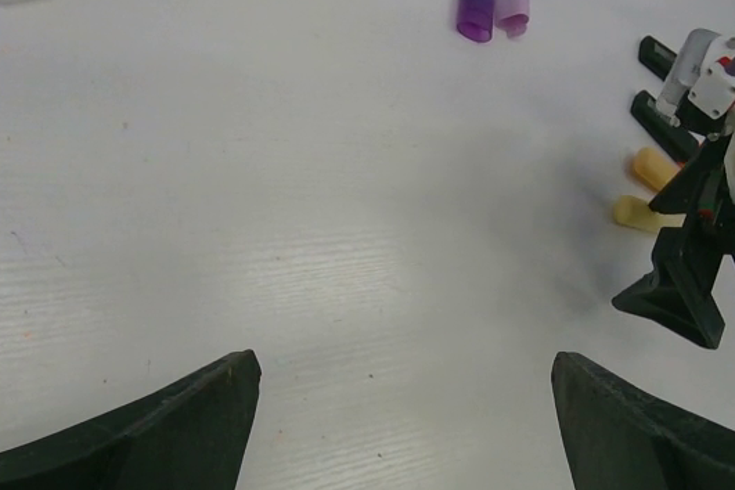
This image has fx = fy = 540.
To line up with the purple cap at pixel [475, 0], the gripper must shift right.
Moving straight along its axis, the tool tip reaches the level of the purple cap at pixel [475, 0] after 0.30m.
